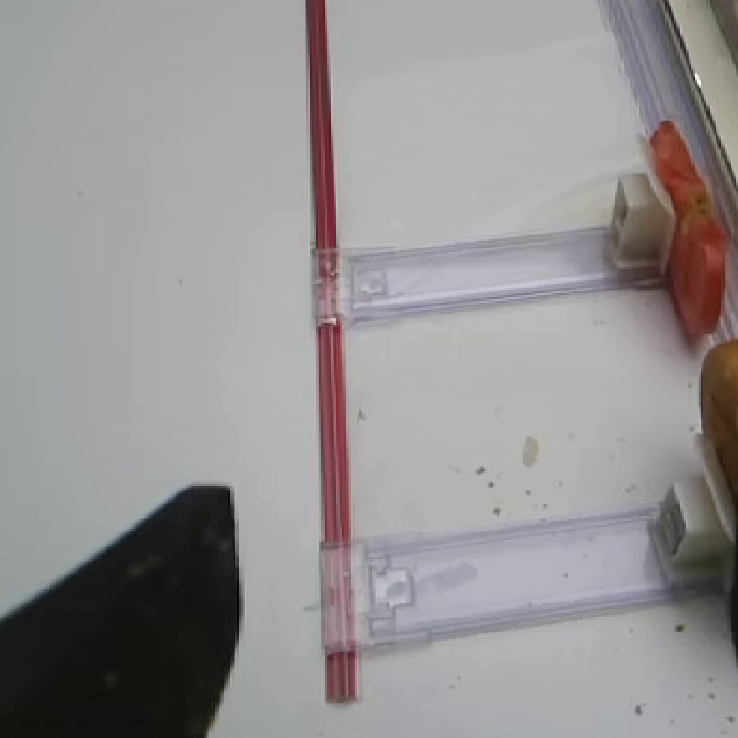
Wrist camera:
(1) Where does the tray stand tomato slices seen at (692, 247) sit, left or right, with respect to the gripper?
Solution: Pretty sure it's right.
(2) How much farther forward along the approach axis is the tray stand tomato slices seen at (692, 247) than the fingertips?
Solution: 242 mm forward.
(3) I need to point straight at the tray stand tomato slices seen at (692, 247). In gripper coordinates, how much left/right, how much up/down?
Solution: Shift 84 mm right and 29 mm down.
